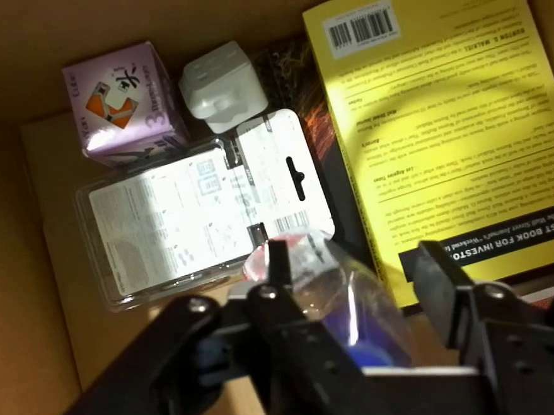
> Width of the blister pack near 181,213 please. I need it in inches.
3.6 in
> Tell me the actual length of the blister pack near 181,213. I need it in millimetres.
176 mm
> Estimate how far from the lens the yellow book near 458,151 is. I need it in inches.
11.7 in
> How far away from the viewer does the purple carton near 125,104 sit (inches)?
11.7 in
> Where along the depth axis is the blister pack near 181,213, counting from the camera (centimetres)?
33.3 cm
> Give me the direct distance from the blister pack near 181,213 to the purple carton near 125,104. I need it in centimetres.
8.3 cm
